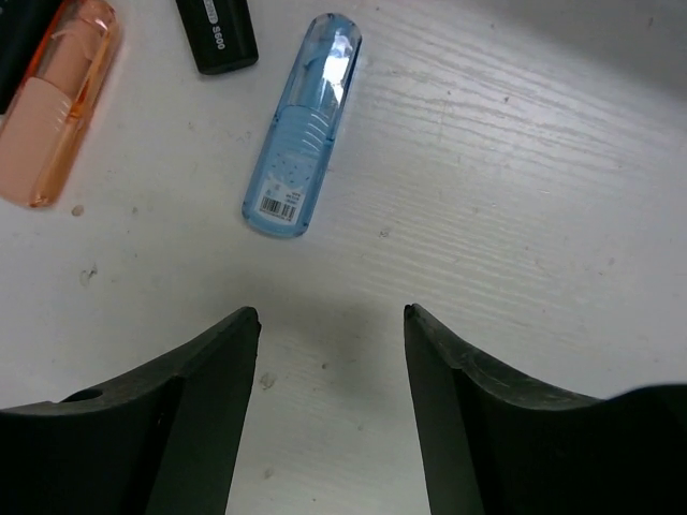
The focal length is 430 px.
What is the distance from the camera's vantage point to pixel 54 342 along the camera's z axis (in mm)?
187

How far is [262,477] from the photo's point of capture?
0.646 feet

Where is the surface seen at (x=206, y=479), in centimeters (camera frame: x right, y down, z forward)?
(-3.1, 4.9, 9.4)

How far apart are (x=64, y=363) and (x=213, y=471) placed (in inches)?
5.16

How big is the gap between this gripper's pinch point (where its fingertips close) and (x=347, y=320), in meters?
0.036

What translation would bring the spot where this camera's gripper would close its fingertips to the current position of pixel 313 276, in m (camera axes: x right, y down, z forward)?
(-0.008, -0.013, 0.032)

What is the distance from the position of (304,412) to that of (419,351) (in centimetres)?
9.2

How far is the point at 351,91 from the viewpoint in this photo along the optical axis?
0.552 ft

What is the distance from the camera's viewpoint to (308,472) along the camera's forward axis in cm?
19.6

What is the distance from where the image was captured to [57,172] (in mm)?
166

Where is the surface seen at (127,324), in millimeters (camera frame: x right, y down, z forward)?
(-96, 28, 185)

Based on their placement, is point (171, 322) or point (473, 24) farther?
point (171, 322)

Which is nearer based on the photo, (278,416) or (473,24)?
(473,24)

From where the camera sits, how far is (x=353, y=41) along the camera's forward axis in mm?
158

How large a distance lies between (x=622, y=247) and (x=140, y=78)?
0.690 ft

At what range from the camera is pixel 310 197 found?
166mm

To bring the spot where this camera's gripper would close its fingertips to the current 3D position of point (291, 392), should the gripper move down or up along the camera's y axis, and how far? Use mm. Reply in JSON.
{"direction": "down", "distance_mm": 40}

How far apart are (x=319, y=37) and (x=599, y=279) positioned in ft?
0.496

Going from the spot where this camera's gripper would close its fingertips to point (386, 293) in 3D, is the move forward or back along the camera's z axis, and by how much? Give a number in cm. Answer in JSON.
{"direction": "forward", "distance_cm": 3.3}

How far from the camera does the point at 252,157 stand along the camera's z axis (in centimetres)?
17.3

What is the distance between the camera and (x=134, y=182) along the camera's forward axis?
6.89 inches

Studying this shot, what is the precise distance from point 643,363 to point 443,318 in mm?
92

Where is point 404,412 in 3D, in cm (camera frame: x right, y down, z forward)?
(2.6, 6.9, 19.1)
